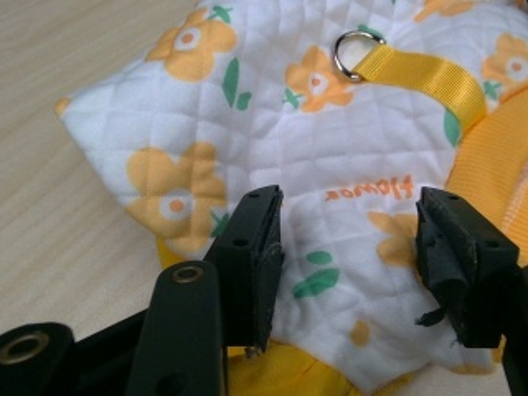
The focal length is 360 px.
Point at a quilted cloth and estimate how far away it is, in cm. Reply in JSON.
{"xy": [231, 114], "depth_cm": 10.8}
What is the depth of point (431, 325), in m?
0.078
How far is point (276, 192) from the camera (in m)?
0.091
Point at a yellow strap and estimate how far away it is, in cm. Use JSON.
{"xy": [426, 73], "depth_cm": 12.3}
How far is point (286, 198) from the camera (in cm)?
10.2
